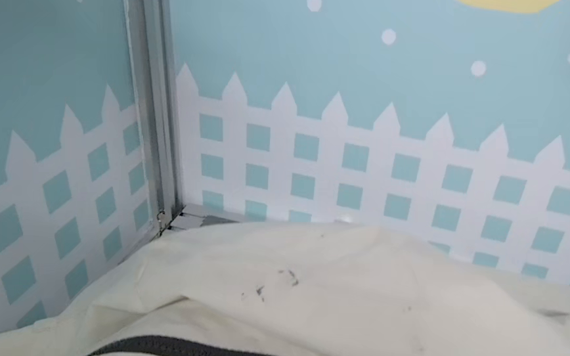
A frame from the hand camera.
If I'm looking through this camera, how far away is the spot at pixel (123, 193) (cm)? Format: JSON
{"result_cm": 51.9}
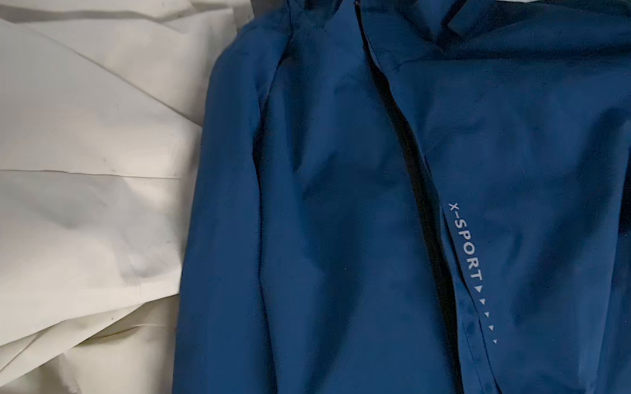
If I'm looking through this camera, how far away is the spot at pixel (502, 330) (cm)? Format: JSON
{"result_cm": 25.0}
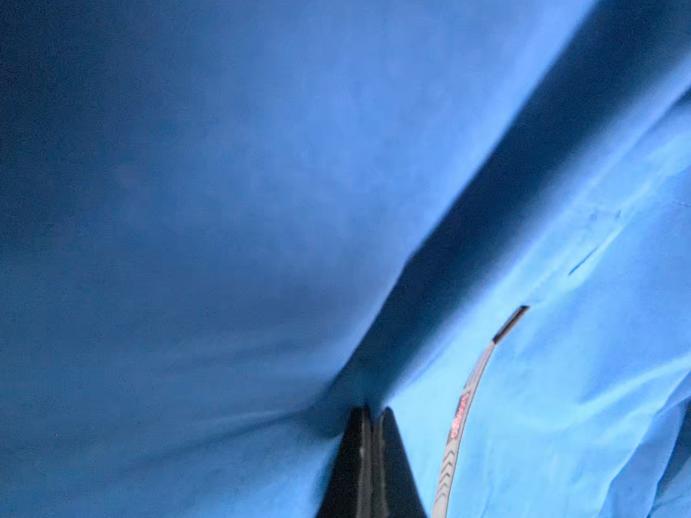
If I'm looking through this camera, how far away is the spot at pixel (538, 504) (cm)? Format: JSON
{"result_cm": 17.0}
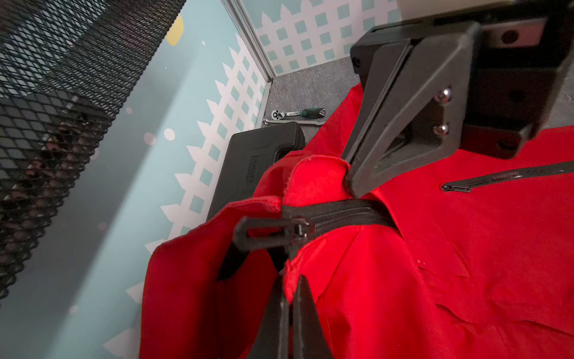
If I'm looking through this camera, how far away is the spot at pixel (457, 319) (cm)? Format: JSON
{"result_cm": 21.8}
